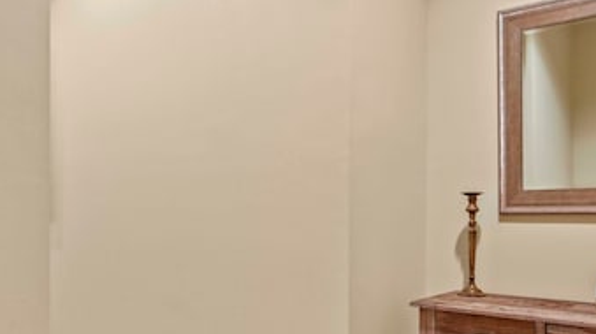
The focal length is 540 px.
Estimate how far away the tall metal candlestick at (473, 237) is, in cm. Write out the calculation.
Edge pixels: (472, 191), (472, 296)
Real size ≈ 37.4 cm
Size in the image = 296 - 191 = 105 px
Distance from the camera = focal length × real size / size in the image = 540 × 37.4 / 105 = 192.3 cm
